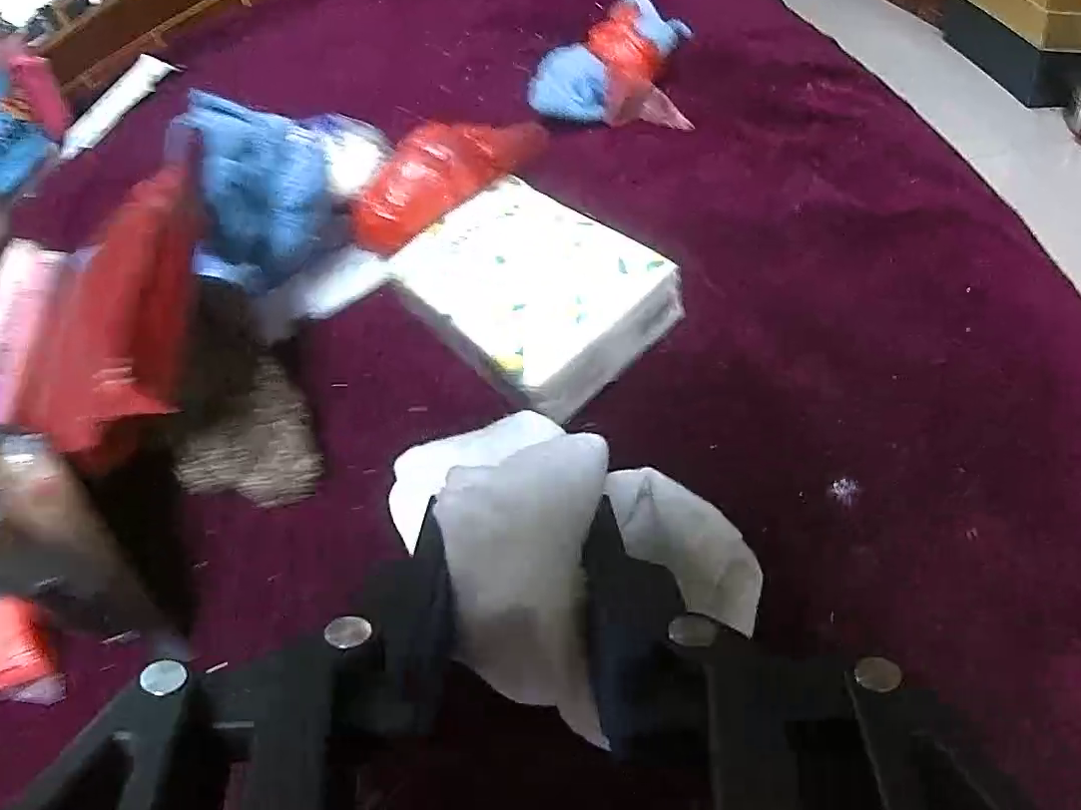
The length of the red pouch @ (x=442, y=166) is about 2.3 in.
